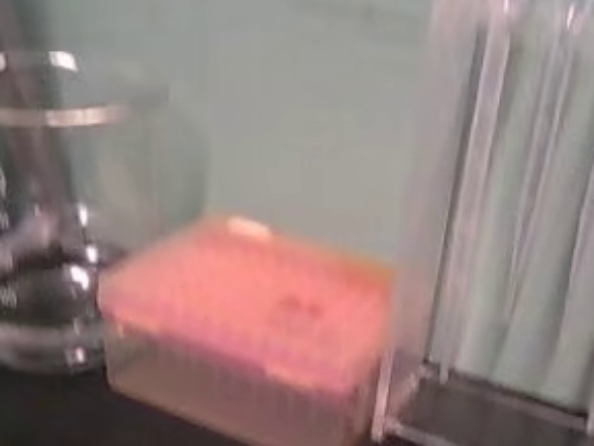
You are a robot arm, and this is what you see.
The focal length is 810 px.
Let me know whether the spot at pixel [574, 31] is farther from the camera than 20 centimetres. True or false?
true

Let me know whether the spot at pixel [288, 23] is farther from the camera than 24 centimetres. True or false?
true

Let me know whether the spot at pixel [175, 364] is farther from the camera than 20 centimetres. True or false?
true

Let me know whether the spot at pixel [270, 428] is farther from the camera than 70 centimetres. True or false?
false

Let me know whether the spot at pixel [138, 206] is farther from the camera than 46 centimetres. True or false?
false

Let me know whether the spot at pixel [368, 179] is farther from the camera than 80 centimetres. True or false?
false

